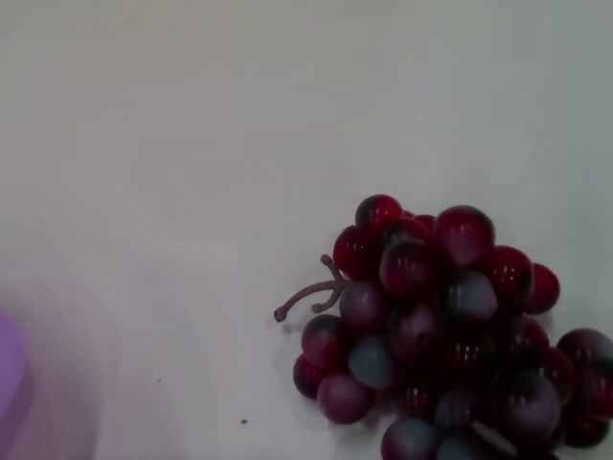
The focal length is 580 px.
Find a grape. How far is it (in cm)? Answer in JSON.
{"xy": [343, 400], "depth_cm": 19.2}
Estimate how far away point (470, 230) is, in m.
0.178
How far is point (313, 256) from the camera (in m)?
0.248
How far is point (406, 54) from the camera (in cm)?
30.9
